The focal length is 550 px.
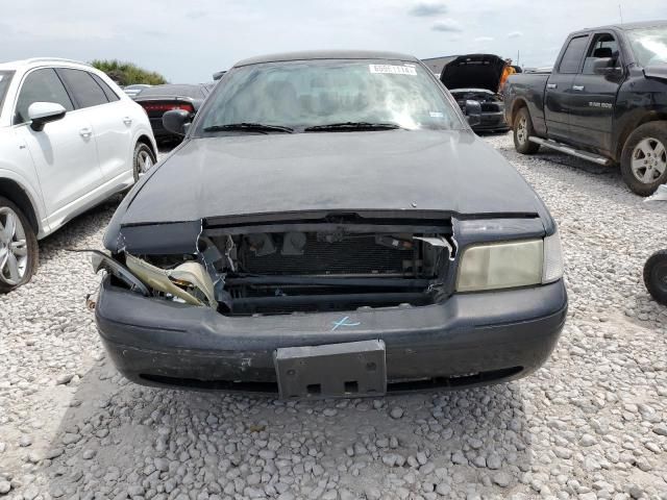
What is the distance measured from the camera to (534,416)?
2.34 meters

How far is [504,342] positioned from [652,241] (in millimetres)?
3297

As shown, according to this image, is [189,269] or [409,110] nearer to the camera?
[189,269]

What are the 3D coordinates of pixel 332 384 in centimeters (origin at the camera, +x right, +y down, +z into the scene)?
(0, 45, 182)

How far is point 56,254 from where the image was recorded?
15.1 ft

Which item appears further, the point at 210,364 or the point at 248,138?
the point at 248,138

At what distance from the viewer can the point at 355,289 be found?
2123 millimetres

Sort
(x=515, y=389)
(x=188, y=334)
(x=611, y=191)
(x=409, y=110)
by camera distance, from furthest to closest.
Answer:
(x=611, y=191), (x=409, y=110), (x=515, y=389), (x=188, y=334)

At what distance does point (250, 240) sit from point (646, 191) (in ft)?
16.3

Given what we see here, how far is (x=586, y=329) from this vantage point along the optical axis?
3.06 m

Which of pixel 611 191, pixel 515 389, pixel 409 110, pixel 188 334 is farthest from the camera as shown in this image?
pixel 611 191

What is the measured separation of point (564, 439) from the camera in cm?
219

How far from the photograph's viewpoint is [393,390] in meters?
1.94

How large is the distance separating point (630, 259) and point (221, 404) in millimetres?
3219

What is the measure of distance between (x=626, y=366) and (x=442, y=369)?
4.48 ft

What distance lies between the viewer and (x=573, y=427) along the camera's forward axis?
2.26 meters

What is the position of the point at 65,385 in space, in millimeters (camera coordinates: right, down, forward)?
(-1325, 672, 2691)

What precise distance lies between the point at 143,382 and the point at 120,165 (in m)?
3.84

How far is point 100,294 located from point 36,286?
2.27 metres

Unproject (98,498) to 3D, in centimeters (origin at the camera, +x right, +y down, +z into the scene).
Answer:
(-84, 89, 195)

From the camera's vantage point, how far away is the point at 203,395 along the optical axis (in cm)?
251

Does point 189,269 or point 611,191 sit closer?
point 189,269

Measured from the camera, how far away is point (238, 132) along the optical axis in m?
3.08
